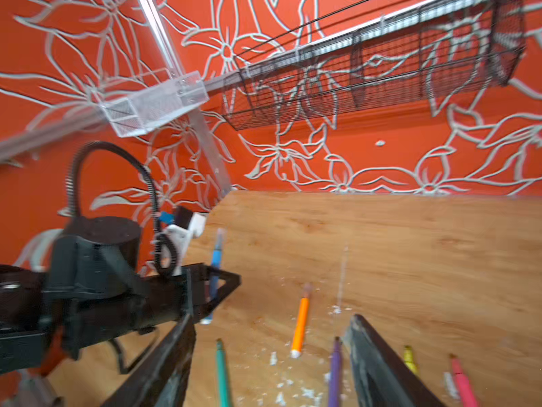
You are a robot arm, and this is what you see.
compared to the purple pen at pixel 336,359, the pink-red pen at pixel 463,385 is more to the right in this shot.
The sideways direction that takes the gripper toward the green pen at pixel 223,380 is left.
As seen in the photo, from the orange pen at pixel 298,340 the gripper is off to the left.
